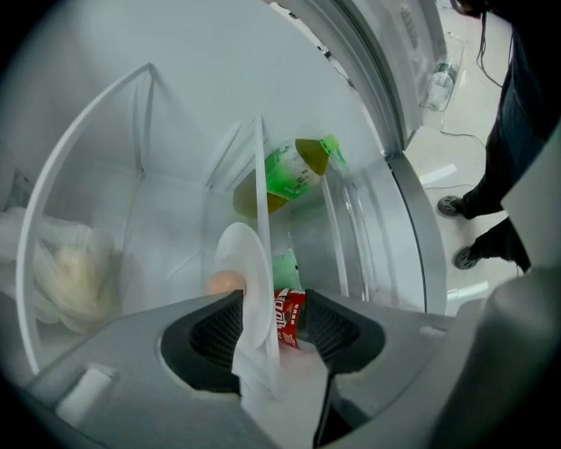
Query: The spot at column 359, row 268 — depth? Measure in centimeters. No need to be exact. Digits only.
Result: 26
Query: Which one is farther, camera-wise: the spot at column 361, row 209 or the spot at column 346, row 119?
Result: spot at column 361, row 209
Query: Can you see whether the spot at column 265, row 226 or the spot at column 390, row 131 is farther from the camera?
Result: spot at column 390, row 131
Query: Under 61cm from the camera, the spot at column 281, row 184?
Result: yes
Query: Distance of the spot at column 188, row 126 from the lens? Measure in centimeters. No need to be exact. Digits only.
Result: 20
